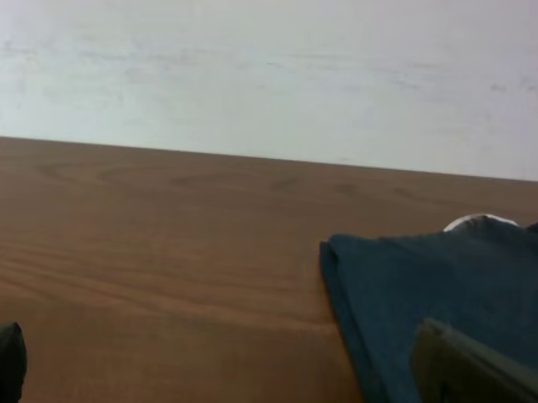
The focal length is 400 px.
Lateral offset, tool tip to the navy cloth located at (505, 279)? Answer: right 22.8 cm
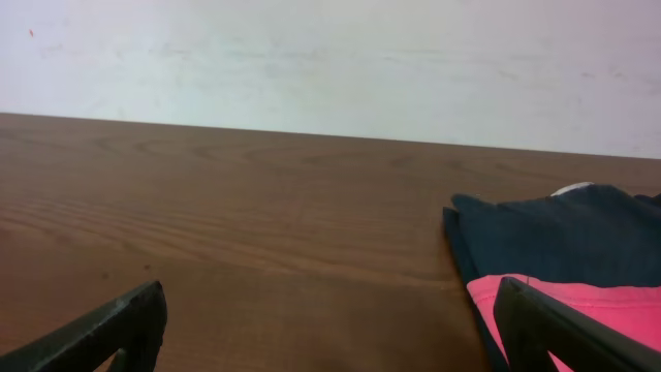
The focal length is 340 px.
Lateral offset, tool tip to the coral-red cloth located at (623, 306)? Answer: right 23.2 cm
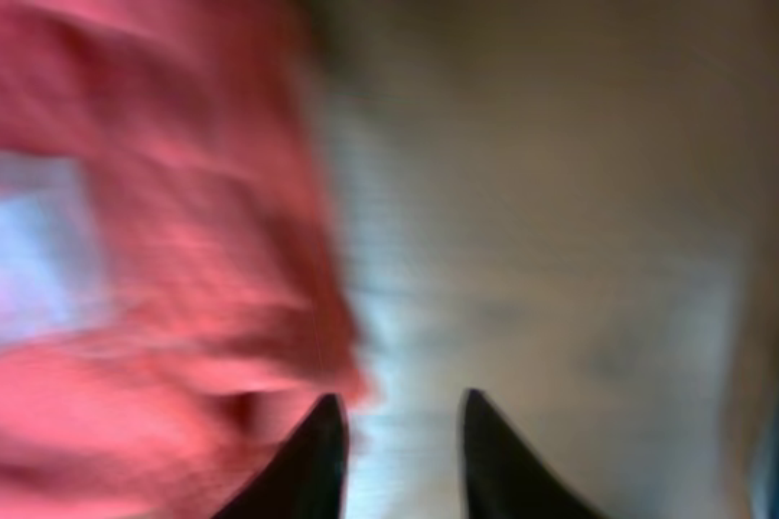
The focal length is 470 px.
Lateral offset, tool tip to the coral-red cloth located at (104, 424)? Answer: left 12.3 cm
